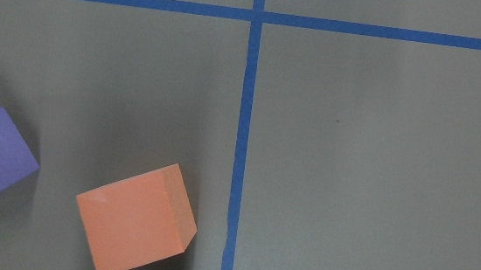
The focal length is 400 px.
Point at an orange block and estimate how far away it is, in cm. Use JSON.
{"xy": [133, 219], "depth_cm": 27.8}
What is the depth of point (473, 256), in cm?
35.8
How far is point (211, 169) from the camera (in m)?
0.347
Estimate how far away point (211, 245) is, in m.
0.346
